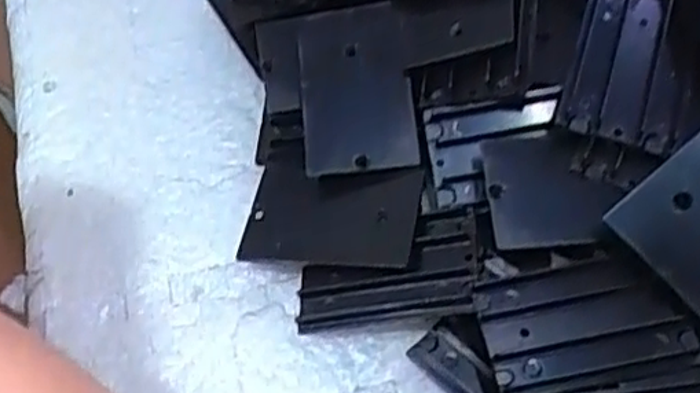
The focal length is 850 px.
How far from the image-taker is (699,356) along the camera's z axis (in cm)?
22.5

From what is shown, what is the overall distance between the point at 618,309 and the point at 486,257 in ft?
0.13

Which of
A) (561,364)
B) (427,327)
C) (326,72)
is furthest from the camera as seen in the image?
(326,72)

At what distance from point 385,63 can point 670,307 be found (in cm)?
11.6

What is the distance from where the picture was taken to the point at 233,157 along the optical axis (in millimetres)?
293

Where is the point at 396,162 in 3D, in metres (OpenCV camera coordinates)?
(0.015, -0.011, 0.267)

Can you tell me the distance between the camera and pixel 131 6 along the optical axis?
13.12 inches

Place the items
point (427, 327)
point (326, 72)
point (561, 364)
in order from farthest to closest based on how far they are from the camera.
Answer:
point (326, 72) > point (427, 327) > point (561, 364)

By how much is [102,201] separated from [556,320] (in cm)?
15.5

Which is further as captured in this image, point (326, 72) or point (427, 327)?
point (326, 72)

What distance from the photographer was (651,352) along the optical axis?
8.91 inches

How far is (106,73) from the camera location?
318 mm

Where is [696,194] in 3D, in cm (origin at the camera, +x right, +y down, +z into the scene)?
(9.2, 0.0, 23.0)

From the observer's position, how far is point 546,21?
0.28 m

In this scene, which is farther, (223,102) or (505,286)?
(223,102)

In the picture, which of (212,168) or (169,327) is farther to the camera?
(212,168)

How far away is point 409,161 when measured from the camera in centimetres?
26.7

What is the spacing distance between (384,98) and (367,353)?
0.268ft

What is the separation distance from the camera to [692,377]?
223 mm

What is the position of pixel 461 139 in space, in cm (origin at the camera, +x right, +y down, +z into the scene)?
(3.5, -1.8, 26.8)

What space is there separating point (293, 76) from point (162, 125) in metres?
0.05

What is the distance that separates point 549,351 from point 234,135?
13.5 cm

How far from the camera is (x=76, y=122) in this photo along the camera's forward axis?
302 mm
